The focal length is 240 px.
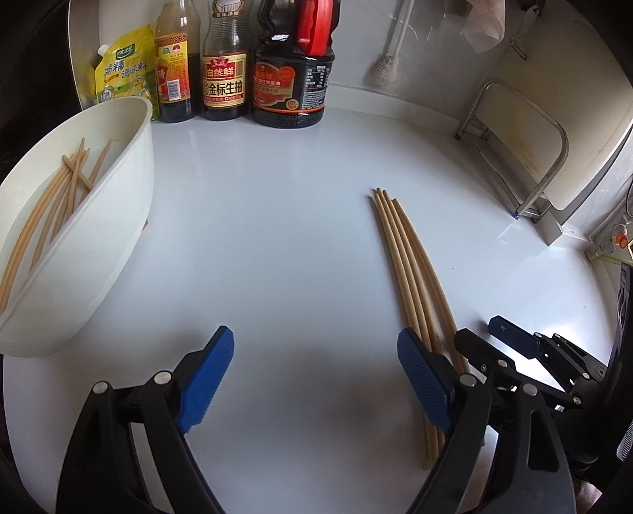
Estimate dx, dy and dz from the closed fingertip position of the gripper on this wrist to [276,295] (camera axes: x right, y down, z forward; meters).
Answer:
(-0.026, -0.015, 0.029)

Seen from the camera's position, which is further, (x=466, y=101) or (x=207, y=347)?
(x=466, y=101)

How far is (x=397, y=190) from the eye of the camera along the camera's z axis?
0.241m

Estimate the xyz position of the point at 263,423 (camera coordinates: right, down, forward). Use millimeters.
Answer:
(-30, 91, 116)

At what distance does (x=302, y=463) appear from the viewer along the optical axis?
0.106 meters

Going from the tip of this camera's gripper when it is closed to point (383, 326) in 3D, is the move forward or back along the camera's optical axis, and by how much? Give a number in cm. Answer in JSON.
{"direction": "forward", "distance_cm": 2.9}

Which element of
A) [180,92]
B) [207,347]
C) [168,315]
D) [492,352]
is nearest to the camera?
[207,347]

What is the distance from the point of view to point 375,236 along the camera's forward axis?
0.201m

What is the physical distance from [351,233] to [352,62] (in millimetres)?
303

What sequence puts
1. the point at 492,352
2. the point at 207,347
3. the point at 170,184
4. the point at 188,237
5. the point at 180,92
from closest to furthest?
the point at 207,347
the point at 492,352
the point at 188,237
the point at 170,184
the point at 180,92

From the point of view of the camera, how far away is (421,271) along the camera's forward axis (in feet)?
0.609

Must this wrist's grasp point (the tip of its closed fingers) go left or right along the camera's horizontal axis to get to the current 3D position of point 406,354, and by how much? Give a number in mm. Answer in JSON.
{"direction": "right", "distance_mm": 44}

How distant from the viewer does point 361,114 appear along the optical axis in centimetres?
33.9

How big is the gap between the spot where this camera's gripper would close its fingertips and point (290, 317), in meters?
0.028

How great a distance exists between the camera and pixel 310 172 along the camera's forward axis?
0.231 m

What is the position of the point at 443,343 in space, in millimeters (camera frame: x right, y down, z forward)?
(95, 59, 157)

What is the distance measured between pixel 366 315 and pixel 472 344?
8.0cm

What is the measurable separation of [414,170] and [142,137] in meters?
0.289

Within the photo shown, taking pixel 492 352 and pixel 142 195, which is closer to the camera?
pixel 492 352

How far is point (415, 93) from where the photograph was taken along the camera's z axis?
31.9 centimetres

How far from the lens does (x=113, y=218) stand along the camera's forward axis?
10.6 centimetres

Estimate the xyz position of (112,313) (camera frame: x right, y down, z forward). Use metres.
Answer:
(-0.147, 0.035, 0.128)

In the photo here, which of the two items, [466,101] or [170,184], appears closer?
[170,184]

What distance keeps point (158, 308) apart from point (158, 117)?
0.322 meters

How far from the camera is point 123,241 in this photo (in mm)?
126

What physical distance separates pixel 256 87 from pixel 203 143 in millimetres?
97

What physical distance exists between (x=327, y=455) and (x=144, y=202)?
0.216 metres
